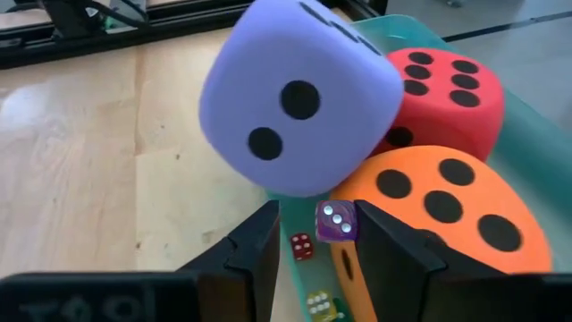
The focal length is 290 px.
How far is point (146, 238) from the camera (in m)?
0.215
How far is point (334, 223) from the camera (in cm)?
10.1
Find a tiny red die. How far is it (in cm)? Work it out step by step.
Position in the image: (302, 245)
Opposite edges: (299, 234), (305, 258)
Size in pixels = sqrt((305 - 299)**2 + (258 - 234)**2) = 25 px
Real size ~ 1.7 cm
Depth = focal length * real size / size in pixels = 290 * 1.7 / 25 = 19.7 cm
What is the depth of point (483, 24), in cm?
205.6
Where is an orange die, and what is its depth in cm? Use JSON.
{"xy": [447, 215], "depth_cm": 12.8}
